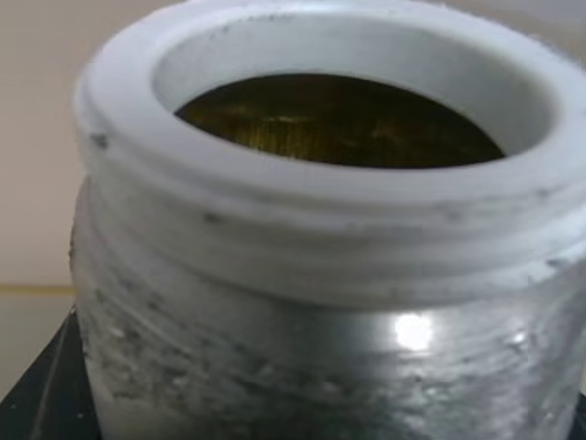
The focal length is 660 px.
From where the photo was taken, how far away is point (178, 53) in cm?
6.1

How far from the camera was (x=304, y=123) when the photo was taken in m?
0.071

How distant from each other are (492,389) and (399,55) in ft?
0.109

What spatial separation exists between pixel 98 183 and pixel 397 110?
33 millimetres

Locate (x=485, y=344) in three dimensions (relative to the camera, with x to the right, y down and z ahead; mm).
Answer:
(16, 10, 56)

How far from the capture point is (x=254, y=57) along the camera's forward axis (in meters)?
0.066

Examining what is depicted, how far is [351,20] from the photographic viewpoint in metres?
0.066

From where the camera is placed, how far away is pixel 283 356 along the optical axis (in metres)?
0.053

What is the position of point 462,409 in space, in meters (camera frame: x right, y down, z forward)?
(0.014, 0.016, 0.056)

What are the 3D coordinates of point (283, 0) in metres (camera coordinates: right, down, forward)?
(-0.001, -0.021, 0.065)

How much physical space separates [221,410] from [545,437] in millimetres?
30

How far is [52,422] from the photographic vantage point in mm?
61

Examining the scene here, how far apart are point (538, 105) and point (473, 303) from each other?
20 mm

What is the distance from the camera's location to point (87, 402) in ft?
0.211

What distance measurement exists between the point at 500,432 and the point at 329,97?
36 mm

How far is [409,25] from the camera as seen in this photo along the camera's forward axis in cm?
6.6

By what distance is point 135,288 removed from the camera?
54 millimetres
